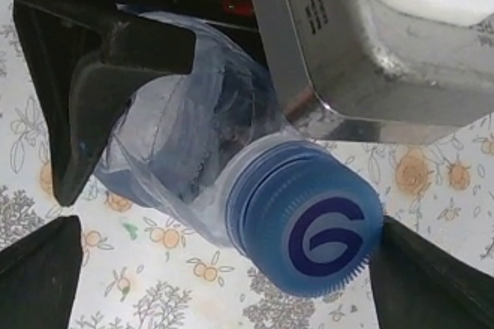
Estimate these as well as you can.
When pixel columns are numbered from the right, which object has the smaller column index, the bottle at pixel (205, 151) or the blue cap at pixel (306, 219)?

The blue cap.

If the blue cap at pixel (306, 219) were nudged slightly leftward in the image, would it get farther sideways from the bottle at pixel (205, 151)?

No.

